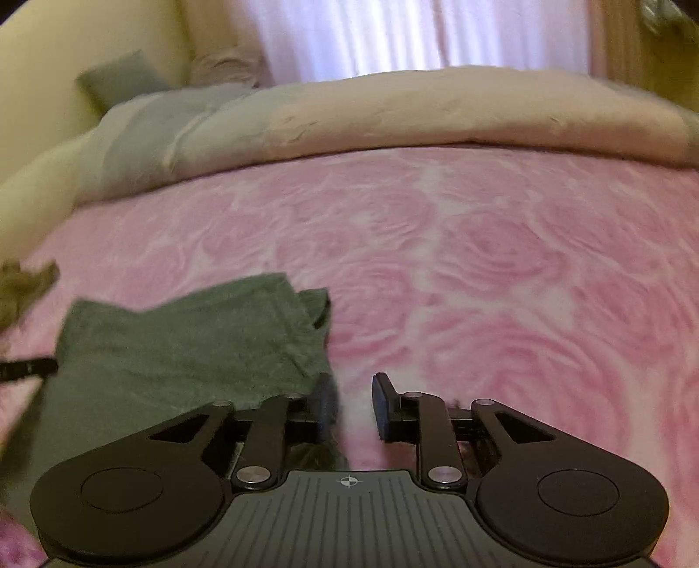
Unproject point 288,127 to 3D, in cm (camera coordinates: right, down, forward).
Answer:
(-11.2, -31.5, 52.3)

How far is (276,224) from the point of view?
1.083 ft

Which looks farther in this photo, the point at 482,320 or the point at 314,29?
the point at 314,29

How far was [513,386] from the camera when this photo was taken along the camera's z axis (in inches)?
5.51

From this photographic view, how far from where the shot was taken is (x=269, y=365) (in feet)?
0.510

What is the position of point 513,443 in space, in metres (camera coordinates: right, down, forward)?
(0.038, 0.033, 0.064)

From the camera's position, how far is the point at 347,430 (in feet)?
0.454

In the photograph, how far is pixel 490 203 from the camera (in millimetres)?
284

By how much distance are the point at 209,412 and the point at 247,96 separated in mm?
916

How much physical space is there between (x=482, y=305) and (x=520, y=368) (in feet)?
0.168

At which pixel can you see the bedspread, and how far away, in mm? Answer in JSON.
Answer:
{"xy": [503, 270], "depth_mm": 207}

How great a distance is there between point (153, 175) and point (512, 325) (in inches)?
31.19

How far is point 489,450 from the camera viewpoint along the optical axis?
0.067m

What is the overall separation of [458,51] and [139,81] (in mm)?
1453

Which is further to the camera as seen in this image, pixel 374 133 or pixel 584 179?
pixel 374 133

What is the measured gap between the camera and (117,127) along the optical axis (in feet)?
2.323

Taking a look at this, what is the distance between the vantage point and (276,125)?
1.737 ft

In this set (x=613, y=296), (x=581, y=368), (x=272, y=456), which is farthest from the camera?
(x=613, y=296)
